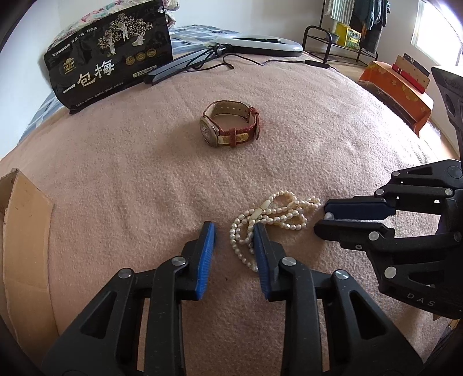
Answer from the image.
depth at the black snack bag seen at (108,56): 0.190 m.
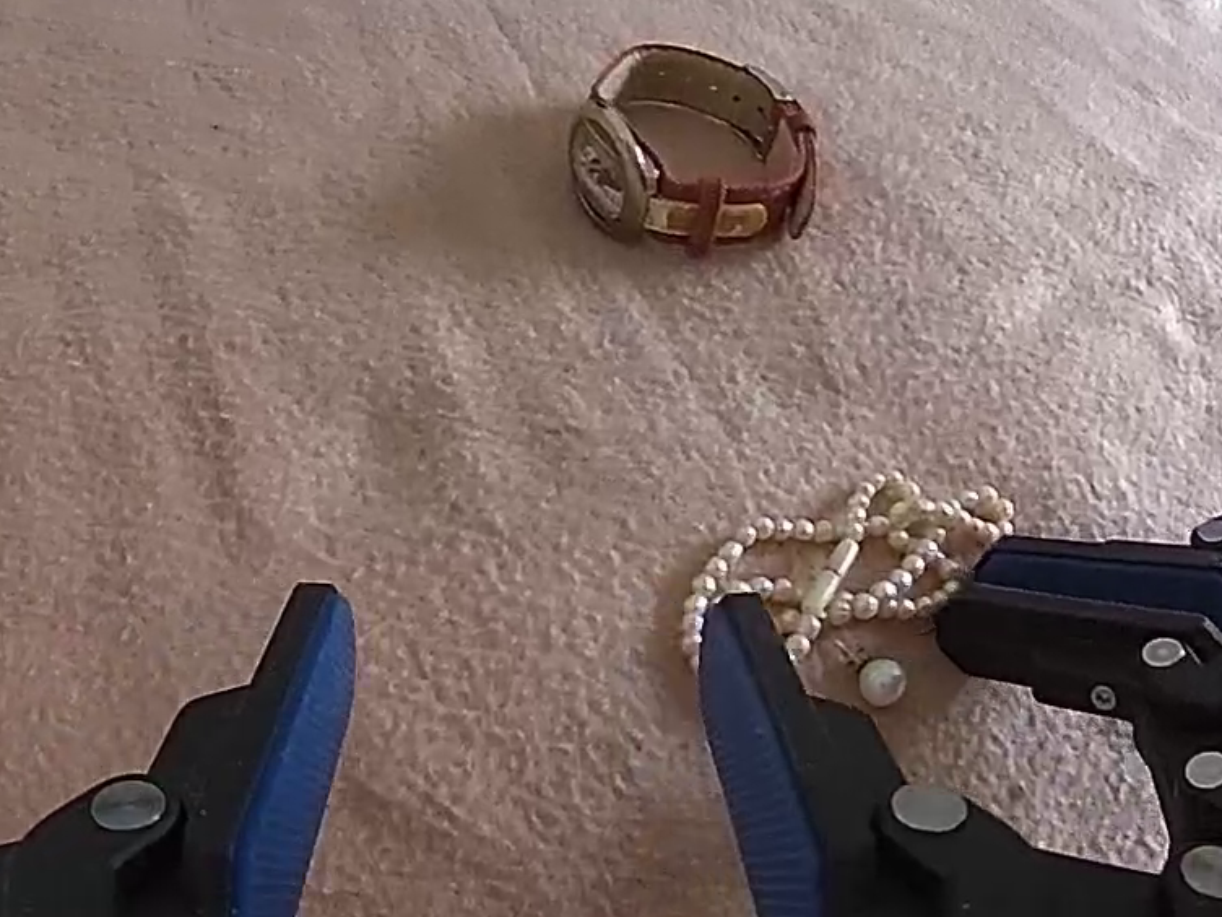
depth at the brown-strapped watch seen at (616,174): 0.220 m.
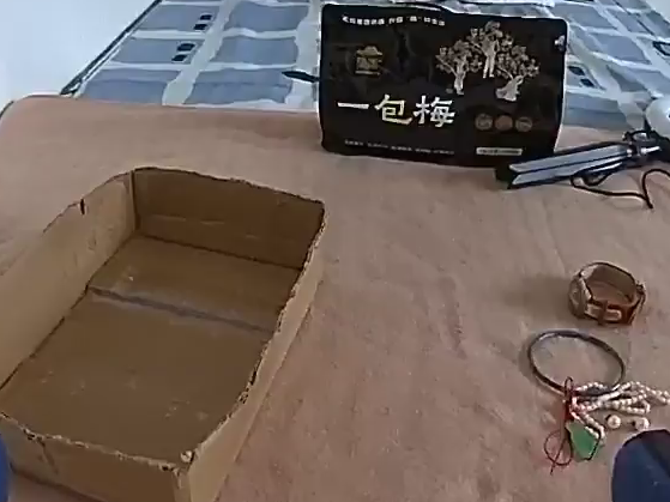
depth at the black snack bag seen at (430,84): 0.690 m.
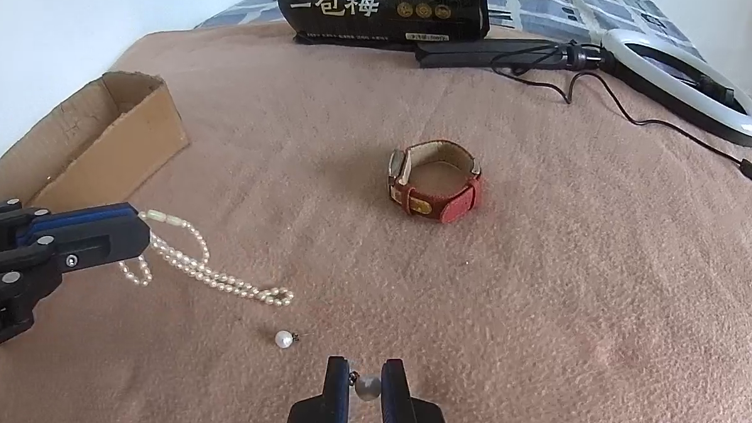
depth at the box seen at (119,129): 0.236 m.
